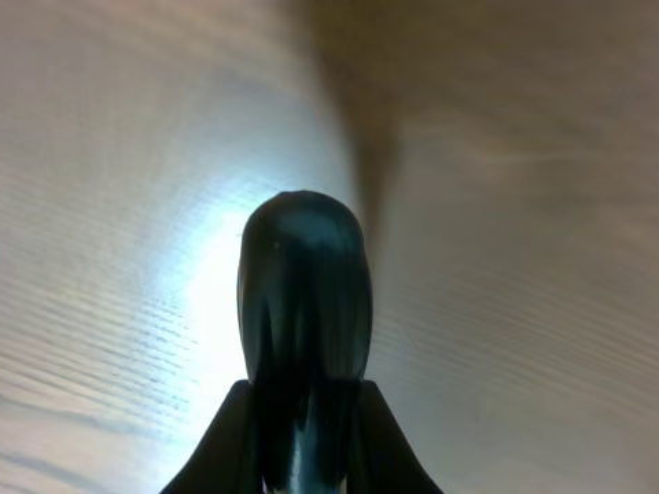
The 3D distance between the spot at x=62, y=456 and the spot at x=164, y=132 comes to 197 mm.
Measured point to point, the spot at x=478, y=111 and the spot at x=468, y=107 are 4 mm apart.
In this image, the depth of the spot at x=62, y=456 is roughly 246 mm.
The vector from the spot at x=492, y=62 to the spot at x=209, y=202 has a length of 129 mm.
